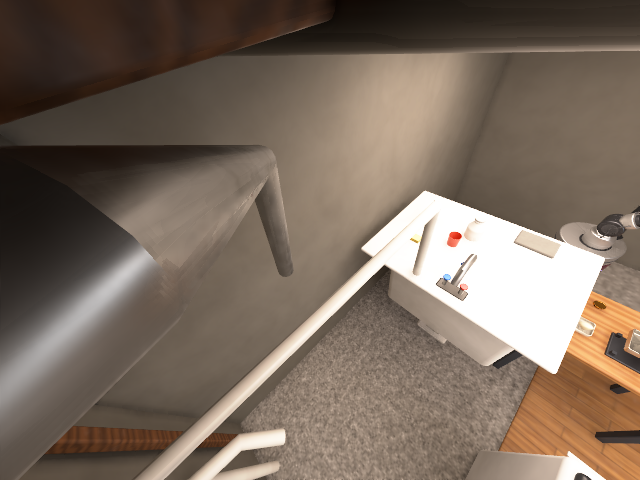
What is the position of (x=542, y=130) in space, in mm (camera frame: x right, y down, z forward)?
(2298, -1131, 2317)

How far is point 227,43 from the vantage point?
140 millimetres

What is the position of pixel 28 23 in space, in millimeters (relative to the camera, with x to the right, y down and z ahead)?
(-120, -89, 92)

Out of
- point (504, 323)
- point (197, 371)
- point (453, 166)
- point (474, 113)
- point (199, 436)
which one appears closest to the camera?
point (199, 436)

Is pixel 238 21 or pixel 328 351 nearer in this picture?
pixel 238 21

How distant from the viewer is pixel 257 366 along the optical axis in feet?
2.271

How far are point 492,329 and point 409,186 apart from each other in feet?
4.344

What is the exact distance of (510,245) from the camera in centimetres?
154.2

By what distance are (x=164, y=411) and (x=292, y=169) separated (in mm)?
1561

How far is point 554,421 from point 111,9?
9.710 ft

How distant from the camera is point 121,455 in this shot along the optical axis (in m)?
0.927

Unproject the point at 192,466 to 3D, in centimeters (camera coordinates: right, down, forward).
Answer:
(-69.4, 123.3, 122.0)

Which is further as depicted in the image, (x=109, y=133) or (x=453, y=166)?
(x=453, y=166)

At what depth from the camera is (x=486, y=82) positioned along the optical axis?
2143 mm

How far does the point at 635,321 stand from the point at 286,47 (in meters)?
2.437

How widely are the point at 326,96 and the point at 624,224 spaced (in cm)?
193.8

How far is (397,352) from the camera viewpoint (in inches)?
89.14

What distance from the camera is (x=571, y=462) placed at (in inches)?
36.94

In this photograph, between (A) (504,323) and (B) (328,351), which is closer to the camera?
(A) (504,323)

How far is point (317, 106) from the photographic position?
3.332ft

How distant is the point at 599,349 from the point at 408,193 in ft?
5.248

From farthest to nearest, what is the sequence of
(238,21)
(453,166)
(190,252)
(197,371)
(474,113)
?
1. (453,166)
2. (474,113)
3. (197,371)
4. (238,21)
5. (190,252)

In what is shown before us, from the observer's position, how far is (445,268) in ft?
4.940
